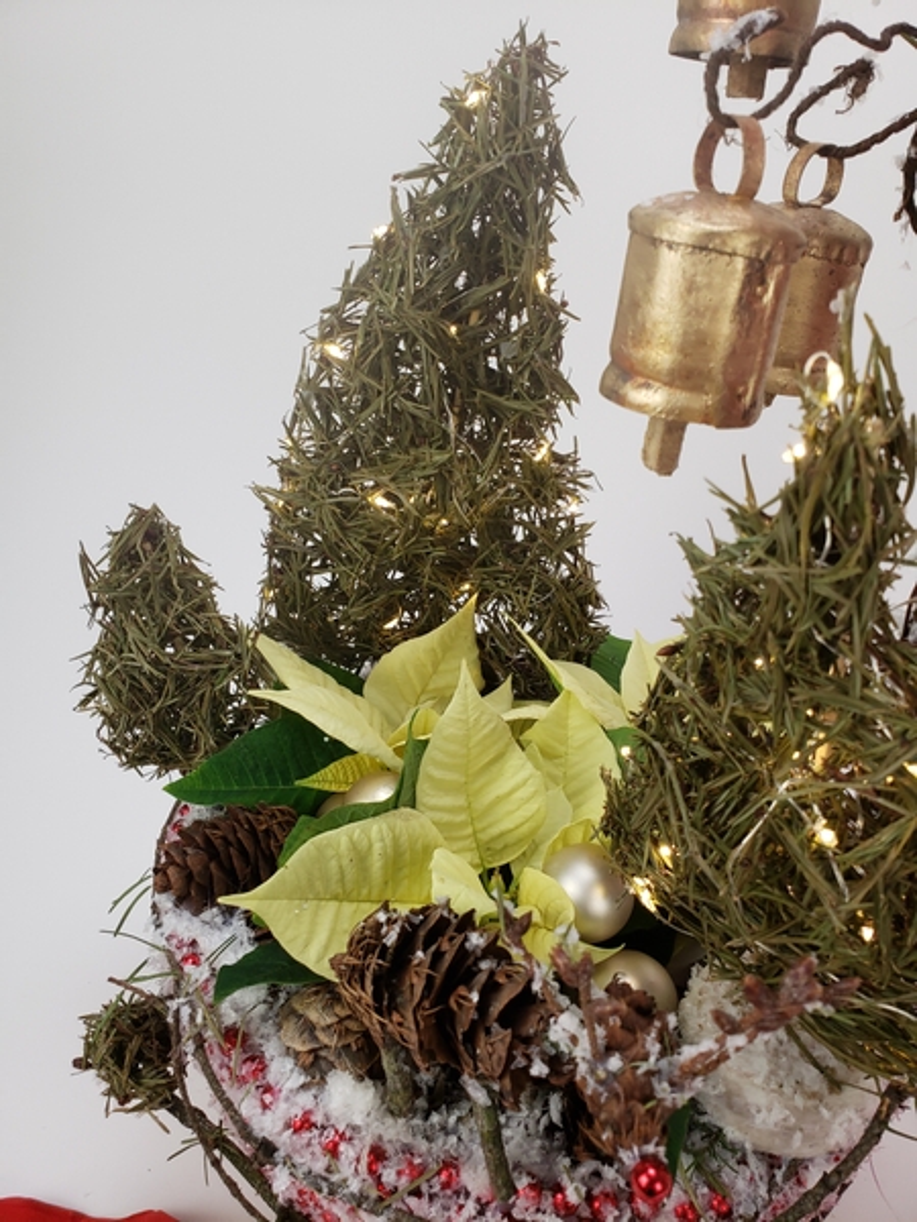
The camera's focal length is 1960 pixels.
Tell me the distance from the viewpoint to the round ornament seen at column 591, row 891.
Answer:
about 79 centimeters
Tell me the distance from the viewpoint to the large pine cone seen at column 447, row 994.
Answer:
about 70 centimeters
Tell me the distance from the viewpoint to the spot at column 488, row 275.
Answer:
about 90 centimeters
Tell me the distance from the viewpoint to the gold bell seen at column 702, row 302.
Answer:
about 68 centimeters
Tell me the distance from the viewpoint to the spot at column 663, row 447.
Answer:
about 71 centimeters
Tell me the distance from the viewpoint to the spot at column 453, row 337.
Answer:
about 89 centimeters
